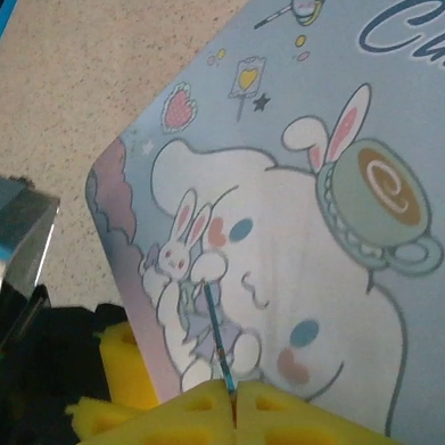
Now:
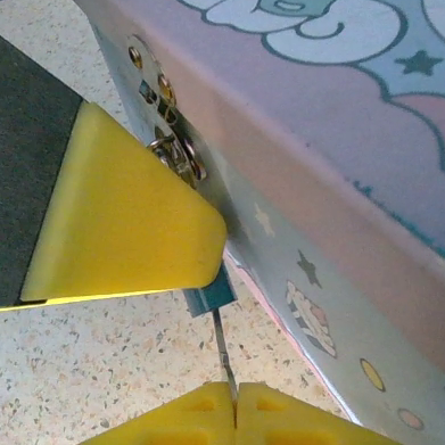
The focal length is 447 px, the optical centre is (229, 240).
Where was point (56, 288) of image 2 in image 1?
out of view
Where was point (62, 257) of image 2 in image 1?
out of view
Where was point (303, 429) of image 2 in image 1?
moved
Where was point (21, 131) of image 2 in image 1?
out of view
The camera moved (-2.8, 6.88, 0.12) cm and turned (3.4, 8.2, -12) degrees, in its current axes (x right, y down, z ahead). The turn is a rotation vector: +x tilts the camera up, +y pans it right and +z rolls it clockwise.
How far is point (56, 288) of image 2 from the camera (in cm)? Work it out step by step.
Same point in image 1: out of view, so can't triangulate
Depth ≈ 7.0 cm
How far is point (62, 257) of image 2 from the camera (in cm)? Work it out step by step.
Same point in image 1: out of view, so can't triangulate
Depth ≈ 7.0 cm
